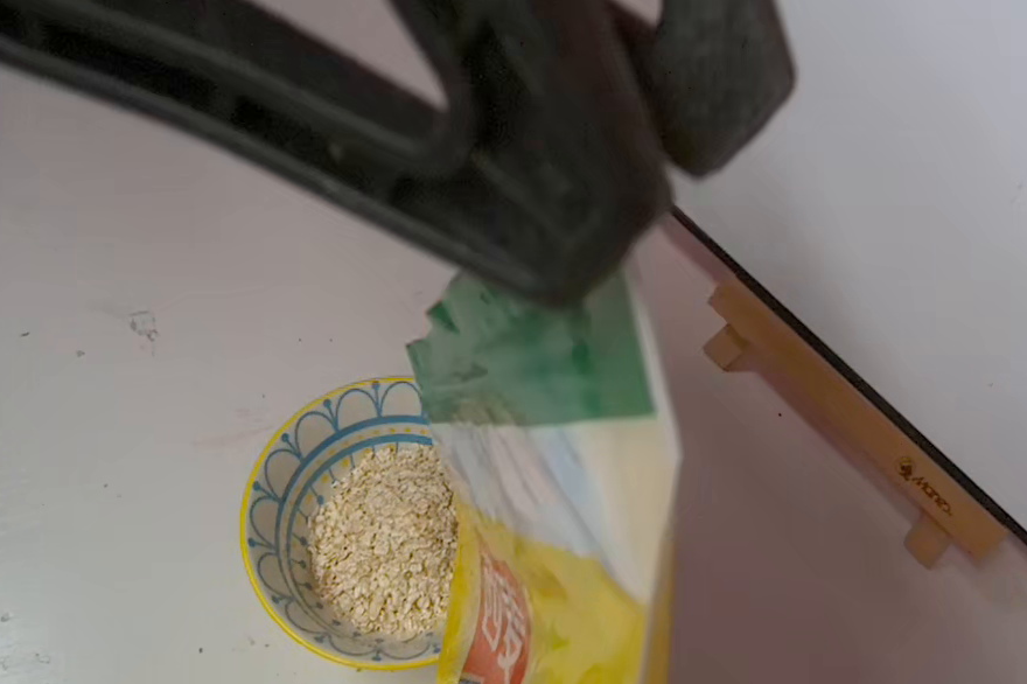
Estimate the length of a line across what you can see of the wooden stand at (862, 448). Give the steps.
True span ≈ 18.7 cm
Opposite edges: (709, 300), (976, 558)
Span in pixels = √((976 - 709)² + (558 - 300)²) = 371 px
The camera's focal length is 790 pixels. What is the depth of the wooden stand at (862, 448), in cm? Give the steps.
Depth = focal length × true span / span in pixels = 790 × 18.7 / 371 = 39.8 cm
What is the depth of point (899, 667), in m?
0.410
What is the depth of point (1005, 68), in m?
0.365
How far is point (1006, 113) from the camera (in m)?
0.369
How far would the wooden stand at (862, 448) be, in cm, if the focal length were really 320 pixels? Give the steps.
Depth = focal length × true span / span in pixels = 320 × 18.7 / 371 = 16.1 cm
